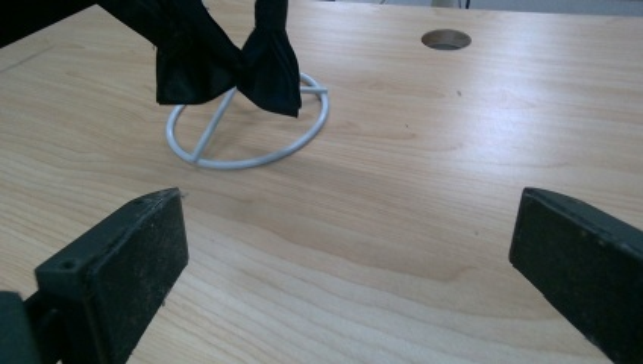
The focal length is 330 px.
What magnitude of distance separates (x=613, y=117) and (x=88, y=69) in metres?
0.500

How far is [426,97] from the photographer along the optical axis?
0.898 feet

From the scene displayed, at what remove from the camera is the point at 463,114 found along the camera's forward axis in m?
0.256

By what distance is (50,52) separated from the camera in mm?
417

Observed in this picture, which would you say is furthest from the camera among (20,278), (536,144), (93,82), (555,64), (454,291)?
(93,82)

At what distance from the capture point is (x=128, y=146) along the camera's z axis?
26.5 cm

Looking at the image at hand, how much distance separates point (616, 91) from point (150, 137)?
37.4 centimetres

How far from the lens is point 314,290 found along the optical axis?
0.171m

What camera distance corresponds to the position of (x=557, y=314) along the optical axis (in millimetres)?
153

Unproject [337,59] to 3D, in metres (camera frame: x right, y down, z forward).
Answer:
(0.017, -0.121, 0.328)

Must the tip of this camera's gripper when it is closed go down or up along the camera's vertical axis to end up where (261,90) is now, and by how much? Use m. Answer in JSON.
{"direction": "up", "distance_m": 0.061}

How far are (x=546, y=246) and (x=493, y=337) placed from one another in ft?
0.301

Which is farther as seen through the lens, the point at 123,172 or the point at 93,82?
the point at 93,82

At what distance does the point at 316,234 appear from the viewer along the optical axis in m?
0.194

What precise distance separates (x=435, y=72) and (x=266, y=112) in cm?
15.8

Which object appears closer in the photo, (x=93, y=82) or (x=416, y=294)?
(x=416, y=294)

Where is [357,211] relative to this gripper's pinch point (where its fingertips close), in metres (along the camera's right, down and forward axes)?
(0.013, 0.012, 0.090)

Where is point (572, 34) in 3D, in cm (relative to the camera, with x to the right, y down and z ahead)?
(24.9, -14.6, 32.3)

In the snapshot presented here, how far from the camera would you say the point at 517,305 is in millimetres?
157

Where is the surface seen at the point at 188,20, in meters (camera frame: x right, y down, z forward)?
(-0.065, -0.079, 0.161)

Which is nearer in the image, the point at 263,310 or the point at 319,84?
the point at 263,310

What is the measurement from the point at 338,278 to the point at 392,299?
0.095 feet

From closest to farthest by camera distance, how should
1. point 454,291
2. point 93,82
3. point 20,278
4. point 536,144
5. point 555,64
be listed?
point 454,291 < point 20,278 < point 536,144 < point 555,64 < point 93,82

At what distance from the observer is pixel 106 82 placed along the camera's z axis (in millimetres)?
342

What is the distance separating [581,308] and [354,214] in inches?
5.30

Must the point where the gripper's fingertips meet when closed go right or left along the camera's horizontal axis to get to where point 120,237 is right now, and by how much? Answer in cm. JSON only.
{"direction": "left", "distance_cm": 4.7}

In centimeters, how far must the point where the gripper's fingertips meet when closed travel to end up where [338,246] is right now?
8.1
